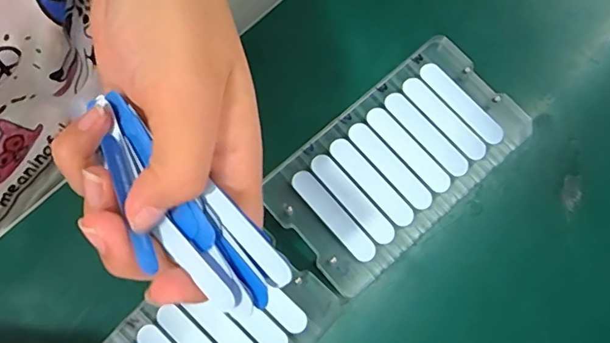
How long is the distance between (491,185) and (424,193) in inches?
1.53

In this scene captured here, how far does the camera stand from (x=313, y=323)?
0.673 feet

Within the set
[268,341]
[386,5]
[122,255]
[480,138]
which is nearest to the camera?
[122,255]

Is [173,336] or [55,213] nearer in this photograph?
[173,336]

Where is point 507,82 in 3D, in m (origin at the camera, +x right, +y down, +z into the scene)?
(0.099, -0.044, 0.233)

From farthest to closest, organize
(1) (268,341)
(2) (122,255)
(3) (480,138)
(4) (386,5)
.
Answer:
(4) (386,5) → (3) (480,138) → (1) (268,341) → (2) (122,255)

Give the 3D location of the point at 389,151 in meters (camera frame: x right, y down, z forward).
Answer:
(0.040, -0.009, 0.224)

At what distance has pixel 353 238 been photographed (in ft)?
0.701

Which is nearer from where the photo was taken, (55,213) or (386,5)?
(55,213)

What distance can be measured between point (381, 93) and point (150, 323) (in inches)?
5.86

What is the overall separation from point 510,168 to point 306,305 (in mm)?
120

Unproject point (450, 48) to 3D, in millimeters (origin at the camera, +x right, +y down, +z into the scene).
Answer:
(74, -62, 240)

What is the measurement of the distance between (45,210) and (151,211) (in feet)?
0.367

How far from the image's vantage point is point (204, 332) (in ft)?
0.669

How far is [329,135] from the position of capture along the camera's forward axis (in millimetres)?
225

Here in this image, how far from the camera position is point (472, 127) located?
8.91 inches

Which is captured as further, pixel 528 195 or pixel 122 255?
pixel 528 195

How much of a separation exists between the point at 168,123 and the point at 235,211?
35mm

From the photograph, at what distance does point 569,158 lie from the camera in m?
0.234

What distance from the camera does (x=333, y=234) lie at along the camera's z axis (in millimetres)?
214

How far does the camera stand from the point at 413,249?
0.224 meters

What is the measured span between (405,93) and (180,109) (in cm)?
12.7

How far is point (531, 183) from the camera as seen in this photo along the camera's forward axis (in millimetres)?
233
